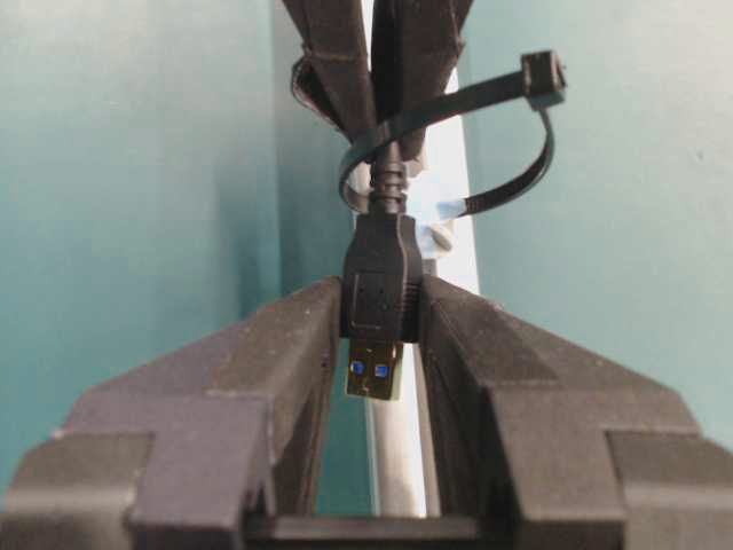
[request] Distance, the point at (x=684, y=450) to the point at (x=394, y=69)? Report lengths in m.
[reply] About 0.102 m, straight-line.
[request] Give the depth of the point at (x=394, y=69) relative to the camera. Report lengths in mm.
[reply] That's 151 mm.
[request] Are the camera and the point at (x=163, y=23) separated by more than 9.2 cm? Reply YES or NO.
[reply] YES
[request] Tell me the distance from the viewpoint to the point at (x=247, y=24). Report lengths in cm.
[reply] It's about 22.8 cm away.
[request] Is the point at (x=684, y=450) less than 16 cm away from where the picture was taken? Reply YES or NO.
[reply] YES
